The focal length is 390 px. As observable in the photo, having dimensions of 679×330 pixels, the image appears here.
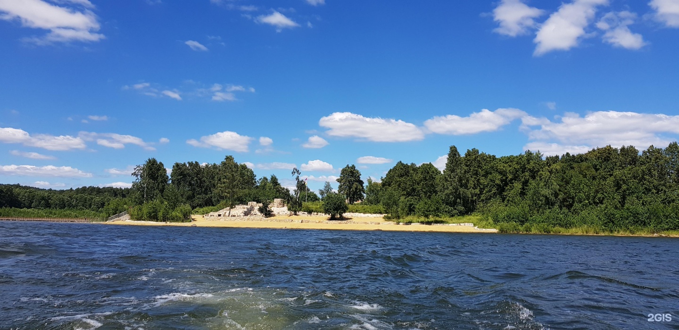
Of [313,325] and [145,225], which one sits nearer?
[313,325]

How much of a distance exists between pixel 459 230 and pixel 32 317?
59919 mm

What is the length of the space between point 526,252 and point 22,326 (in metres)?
32.3

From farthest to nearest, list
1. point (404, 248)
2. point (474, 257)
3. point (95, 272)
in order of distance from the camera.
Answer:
point (404, 248), point (474, 257), point (95, 272)

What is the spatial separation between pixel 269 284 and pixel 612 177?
239 feet

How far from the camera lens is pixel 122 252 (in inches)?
1044

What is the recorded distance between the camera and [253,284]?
16453mm

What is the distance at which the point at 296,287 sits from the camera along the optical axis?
628 inches

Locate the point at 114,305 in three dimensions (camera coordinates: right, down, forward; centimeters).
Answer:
(-713, 445, 1230)

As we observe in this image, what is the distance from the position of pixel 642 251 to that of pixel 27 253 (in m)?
46.7

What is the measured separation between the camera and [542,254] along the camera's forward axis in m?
30.8

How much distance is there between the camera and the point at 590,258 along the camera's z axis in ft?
93.2

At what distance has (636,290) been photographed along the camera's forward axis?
16844 mm

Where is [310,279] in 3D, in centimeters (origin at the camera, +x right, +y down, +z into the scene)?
(-133, 534, 1811)

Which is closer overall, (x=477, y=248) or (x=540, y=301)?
(x=540, y=301)

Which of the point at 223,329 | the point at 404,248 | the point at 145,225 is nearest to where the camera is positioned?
the point at 223,329

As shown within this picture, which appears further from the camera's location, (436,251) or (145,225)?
(145,225)

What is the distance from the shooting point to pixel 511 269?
22.5 meters

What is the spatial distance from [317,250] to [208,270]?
13093 mm

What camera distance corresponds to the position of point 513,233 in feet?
199

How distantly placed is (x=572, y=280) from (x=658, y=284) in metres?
3.86

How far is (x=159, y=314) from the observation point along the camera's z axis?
11.3m

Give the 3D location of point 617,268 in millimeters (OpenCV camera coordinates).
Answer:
(16624, 6190, 23172)
